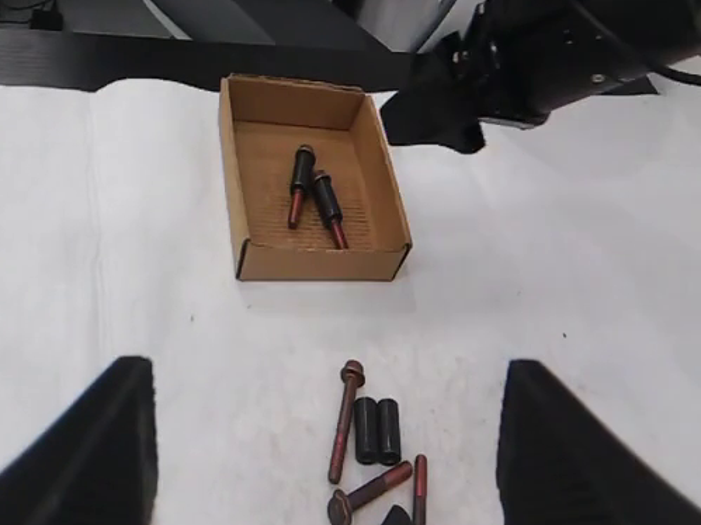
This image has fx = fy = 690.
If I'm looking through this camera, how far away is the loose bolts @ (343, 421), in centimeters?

42.5

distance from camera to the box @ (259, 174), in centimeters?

53.3

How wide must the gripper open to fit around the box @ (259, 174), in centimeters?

12.9

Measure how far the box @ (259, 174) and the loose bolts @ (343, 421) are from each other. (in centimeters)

19.9

